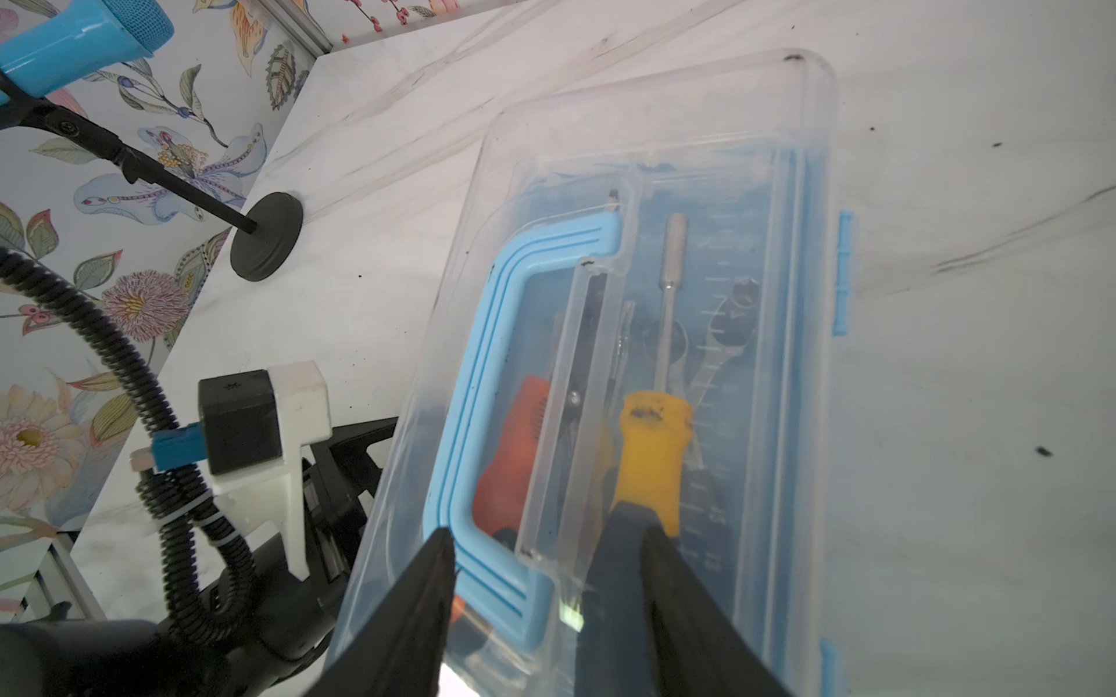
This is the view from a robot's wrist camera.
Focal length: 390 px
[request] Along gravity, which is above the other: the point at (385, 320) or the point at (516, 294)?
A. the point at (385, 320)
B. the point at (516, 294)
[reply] B.
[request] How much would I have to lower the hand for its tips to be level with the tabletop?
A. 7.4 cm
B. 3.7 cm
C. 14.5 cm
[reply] C.
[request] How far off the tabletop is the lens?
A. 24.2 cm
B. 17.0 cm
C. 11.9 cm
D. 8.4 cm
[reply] A.
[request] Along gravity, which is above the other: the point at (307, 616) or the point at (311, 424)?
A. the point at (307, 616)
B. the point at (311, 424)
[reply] B.
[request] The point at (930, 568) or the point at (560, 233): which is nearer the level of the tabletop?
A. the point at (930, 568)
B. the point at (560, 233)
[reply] A.
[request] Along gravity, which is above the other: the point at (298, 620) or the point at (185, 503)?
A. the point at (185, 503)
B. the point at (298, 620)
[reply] A.
